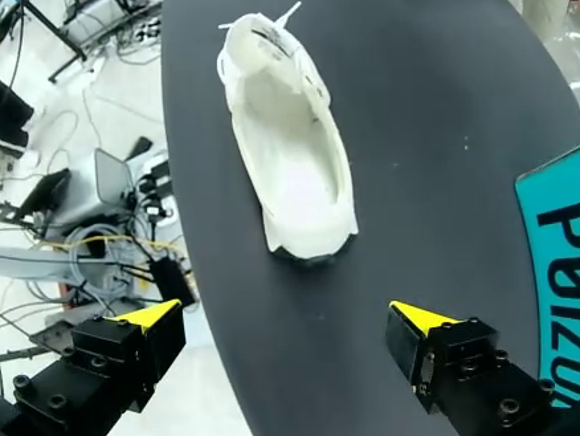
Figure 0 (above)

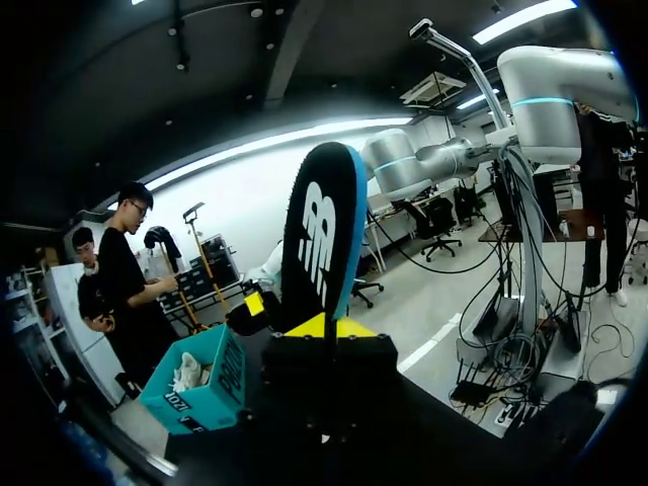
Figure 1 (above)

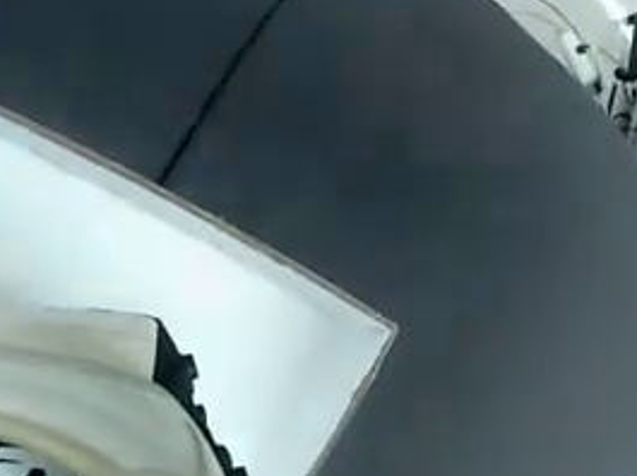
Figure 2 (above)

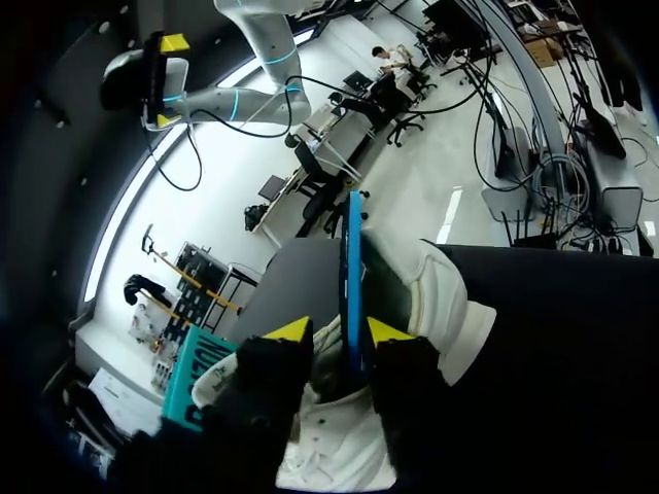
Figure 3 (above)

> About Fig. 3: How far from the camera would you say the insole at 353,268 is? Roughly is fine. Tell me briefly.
10 cm, roughly.
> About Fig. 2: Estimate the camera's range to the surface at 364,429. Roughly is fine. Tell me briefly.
Looks like 43 cm.
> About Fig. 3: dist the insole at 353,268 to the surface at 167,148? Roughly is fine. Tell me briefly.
About 345 cm.
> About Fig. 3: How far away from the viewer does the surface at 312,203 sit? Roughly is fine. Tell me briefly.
230 cm.
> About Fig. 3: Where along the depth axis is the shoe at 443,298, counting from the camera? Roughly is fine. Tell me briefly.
Maybe 12 cm.
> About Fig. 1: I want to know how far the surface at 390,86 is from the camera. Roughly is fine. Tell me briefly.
Maybe 398 cm.
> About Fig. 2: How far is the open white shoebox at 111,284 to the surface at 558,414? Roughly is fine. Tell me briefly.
It's about 49 cm.
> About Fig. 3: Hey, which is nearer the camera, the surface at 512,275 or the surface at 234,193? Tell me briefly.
That's the surface at 512,275.
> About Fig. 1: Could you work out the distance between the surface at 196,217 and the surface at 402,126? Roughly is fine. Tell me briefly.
Best guess: 493 cm.
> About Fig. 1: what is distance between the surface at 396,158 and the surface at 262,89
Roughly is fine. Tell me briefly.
Approximately 329 cm.
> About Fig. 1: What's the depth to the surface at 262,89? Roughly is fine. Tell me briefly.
The depth is 265 cm.
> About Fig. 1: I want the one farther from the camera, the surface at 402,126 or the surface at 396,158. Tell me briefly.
The more distant is the surface at 402,126.
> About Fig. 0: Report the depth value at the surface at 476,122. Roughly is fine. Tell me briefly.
I'd say 29 cm.
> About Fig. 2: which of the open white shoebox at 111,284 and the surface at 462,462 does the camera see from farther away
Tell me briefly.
The surface at 462,462 is the farther one.
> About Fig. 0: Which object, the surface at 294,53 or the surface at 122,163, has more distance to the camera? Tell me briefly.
It would be the surface at 122,163.
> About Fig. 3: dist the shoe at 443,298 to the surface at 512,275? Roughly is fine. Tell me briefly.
roughly 9 cm
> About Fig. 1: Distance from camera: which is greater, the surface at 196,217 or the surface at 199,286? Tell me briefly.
The surface at 199,286, I'd say.
